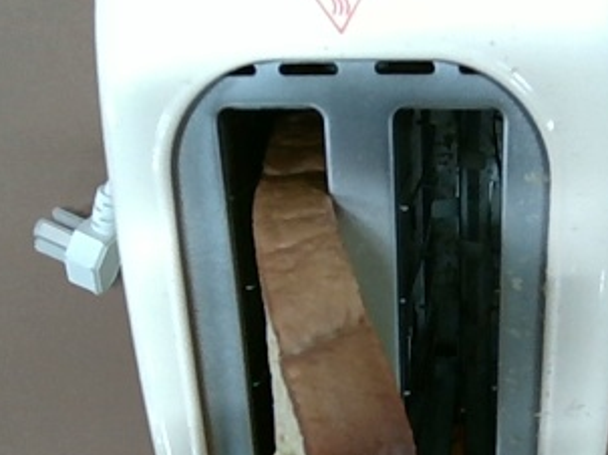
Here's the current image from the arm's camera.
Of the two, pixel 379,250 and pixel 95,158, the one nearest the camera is pixel 379,250.
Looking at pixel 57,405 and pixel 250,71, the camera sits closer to pixel 250,71.
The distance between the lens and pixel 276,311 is 15.7 centimeters.
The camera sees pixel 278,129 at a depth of 20.0 centimeters.
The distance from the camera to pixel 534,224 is 17.8 centimeters.
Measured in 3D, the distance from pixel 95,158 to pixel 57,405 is 13.7 centimeters.
